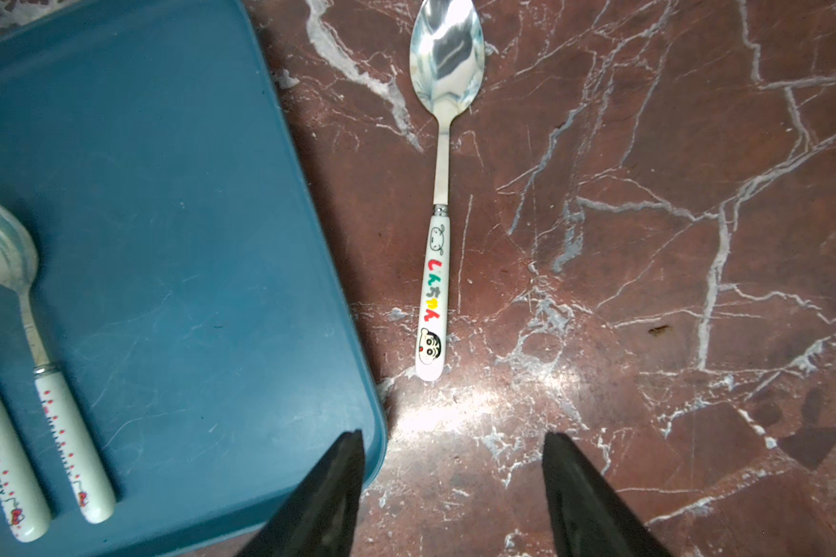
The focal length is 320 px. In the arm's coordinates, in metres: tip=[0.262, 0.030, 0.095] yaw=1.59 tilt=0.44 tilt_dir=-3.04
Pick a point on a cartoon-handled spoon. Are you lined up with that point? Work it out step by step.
Cartoon-handled spoon: pixel (447, 38)
Going straight down, the gripper lands at: (459, 359)
Error right in the picture ≈ -0.007 m
Error up in the picture ≈ 0.148 m
Picture right, in the arm's axes = (cos(yaw), sin(yaw)) = (cos(1.59), sin(1.59)) = (-0.019, 1.000)
Picture up, in the arm's axes = (-sin(yaw), cos(yaw)) = (-1.000, -0.019)
Move = error right * picture right + error up * picture up = -0.007 * (-0.019, 1.000) + 0.148 * (-1.000, -0.019) = (-0.148, -0.010) m
Target = tip + move = (0.262, 0.030) + (-0.148, -0.010) = (0.114, 0.020) m
Length of the move = sqrt((-0.148)^2 + (-0.010)^2) = 0.148 m
Lined up (within 0.02 m)? 0.148 >= 0.02, so no
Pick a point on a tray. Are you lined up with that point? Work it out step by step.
Tray: pixel (195, 323)
Going straight down, the gripper lands at: (459, 359)
Error right in the picture ≈ -0.147 m
Error up in the picture ≈ 0.019 m
Picture right, in the arm's axes = (cos(yaw), sin(yaw)) = (cos(1.59), sin(1.59)) = (-0.019, 1.000)
Picture up, in the arm's axes = (-sin(yaw), cos(yaw)) = (-1.000, -0.019)
Move = error right * picture right + error up * picture up = -0.147 * (-0.019, 1.000) + 0.019 * (-1.000, -0.019) = (-0.016, -0.147) m
Target = tip + move = (0.262, 0.030) + (-0.016, -0.147) = (0.246, -0.117) m
Length of the move = sqrt((-0.016)^2 + (-0.147)^2) = 0.148 m
Lined up (within 0.02 m)? 0.148 >= 0.02, so no
